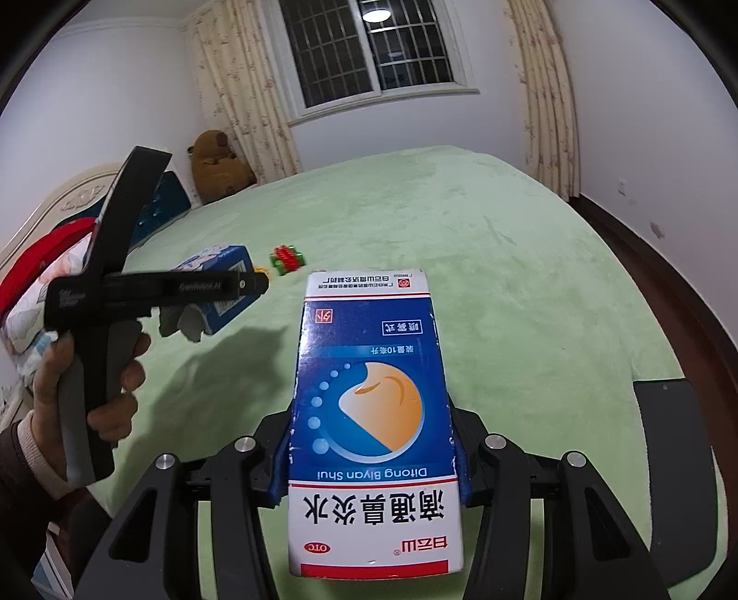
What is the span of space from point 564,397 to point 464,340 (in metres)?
0.079

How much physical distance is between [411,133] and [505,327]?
6.893 ft

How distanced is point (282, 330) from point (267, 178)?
2.282m

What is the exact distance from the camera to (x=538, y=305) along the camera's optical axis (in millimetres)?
197

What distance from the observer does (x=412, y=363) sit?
3.73 inches

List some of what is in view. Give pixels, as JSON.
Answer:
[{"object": "dark bin", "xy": [674, 480]}]

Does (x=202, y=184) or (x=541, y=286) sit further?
(x=202, y=184)

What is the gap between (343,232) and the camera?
1.383ft

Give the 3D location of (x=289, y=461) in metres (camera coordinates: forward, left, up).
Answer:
(0.075, 0.025, -0.042)

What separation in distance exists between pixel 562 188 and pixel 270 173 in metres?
2.315

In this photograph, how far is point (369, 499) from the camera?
6.8cm

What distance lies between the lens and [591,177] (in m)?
1.375

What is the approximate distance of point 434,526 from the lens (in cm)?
6.2

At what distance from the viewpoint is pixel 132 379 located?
0.407 feet

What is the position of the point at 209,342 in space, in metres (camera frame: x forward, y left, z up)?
(0.260, 0.169, -0.022)

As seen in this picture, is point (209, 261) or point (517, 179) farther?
point (517, 179)

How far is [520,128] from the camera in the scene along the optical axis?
1518 millimetres

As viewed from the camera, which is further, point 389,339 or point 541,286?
point 541,286
